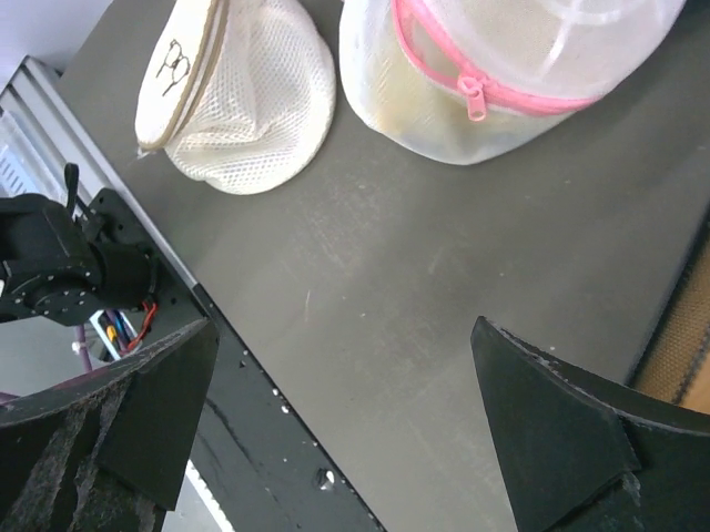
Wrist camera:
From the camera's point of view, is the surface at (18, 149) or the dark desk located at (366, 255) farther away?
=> surface at (18, 149)
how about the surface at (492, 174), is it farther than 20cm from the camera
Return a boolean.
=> True
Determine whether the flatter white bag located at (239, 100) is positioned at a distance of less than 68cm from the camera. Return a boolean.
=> True
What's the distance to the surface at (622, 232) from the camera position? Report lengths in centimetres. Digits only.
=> 29.3
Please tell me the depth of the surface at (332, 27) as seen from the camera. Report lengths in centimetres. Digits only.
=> 37.0
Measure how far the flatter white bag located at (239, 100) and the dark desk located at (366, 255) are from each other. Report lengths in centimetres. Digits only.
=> 16.1
